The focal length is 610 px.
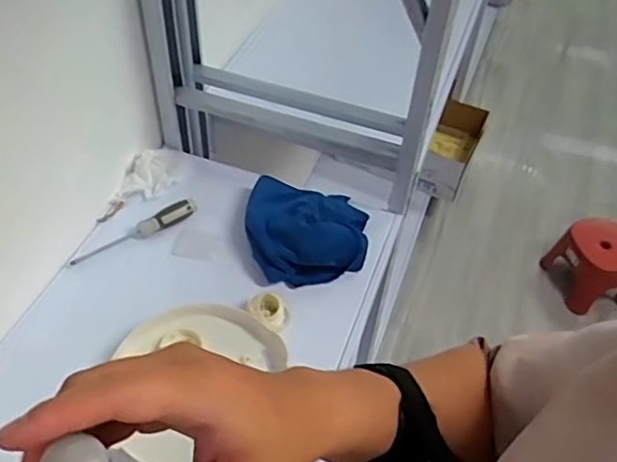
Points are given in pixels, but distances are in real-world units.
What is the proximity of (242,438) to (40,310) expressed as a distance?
61.3 centimetres

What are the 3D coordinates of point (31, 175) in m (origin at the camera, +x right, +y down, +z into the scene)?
(-0.408, -0.082, 0.892)

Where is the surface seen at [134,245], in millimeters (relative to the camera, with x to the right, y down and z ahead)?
(-247, 21, 860)

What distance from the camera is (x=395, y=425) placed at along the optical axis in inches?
14.72

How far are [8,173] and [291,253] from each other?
433 millimetres

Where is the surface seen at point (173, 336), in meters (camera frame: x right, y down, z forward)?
(-0.169, 0.132, 0.762)

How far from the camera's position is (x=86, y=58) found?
33.82 inches

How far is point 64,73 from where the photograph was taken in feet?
2.807

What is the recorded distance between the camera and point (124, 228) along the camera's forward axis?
2.919 feet

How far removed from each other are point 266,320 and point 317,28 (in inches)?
17.28

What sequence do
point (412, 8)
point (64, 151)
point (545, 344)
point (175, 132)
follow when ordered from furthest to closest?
point (175, 132) > point (64, 151) > point (412, 8) > point (545, 344)

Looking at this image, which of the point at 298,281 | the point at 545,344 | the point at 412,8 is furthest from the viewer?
the point at 298,281

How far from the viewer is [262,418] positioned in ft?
0.937

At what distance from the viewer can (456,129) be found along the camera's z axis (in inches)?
88.60

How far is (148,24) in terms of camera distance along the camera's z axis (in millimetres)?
873

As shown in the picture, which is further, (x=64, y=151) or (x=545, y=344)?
(x=64, y=151)

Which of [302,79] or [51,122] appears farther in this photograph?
[302,79]

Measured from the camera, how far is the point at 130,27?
86.5cm

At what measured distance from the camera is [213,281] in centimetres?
85.1

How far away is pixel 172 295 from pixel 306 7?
0.455m

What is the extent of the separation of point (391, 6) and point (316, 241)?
12.36 inches

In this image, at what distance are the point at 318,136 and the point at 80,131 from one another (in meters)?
0.358

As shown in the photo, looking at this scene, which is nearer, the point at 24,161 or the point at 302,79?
the point at 24,161
